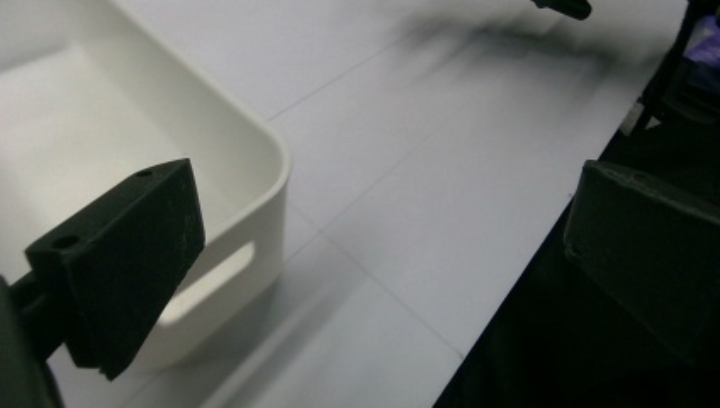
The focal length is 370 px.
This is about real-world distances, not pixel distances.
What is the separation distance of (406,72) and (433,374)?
24.2 cm

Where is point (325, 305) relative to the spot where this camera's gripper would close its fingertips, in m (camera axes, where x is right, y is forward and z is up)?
(-0.024, 0.096, -0.060)

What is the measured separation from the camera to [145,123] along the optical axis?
0.25 metres

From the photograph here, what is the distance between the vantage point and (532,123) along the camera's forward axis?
1.008ft

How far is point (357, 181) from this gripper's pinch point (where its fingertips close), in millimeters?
145

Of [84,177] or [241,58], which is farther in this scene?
[241,58]

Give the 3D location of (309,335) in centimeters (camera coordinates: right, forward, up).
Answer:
(-2.7, 19.4, -6.9)

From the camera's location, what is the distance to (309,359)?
18.8 centimetres

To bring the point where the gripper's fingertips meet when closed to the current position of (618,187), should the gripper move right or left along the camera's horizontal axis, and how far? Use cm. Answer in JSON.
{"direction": "right", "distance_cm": 4.7}

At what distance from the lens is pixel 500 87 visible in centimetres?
32.7

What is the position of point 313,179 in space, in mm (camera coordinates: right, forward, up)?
(-31, 248, 17)

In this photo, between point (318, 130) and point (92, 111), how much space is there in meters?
0.15

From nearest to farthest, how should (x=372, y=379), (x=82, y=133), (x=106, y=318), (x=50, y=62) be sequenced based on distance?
(x=106, y=318) < (x=372, y=379) < (x=82, y=133) < (x=50, y=62)

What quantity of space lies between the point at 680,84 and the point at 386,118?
0.76m

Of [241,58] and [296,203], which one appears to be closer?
[296,203]

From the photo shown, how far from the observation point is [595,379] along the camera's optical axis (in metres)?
0.19

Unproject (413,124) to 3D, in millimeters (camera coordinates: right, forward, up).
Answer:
(42, 288, 62)

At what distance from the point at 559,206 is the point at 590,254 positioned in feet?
0.67

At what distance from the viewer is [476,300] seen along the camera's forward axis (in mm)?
217

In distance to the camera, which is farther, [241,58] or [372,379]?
[241,58]

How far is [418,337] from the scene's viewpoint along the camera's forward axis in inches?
7.90

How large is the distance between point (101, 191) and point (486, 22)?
1.243 feet

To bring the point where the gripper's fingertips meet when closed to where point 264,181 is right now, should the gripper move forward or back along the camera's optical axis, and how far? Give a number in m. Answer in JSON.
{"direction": "forward", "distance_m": 0.062}

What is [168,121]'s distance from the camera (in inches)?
8.79

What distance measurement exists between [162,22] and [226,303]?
10.76 inches

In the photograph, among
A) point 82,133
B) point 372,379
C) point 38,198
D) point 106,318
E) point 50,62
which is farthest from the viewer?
point 50,62

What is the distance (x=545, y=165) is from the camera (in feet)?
0.93
